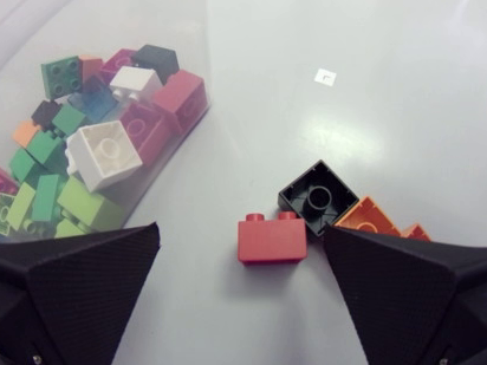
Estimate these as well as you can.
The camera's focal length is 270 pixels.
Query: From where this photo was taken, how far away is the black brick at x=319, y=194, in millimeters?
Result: Depth: 137 millimeters.
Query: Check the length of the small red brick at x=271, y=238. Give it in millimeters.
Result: 31 millimeters end to end.
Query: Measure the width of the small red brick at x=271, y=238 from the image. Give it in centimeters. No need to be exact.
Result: My estimate is 2 centimeters.
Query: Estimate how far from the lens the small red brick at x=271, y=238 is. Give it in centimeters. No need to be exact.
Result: Around 12 centimeters.
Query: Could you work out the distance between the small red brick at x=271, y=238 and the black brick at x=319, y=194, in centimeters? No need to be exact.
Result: ~4 centimeters
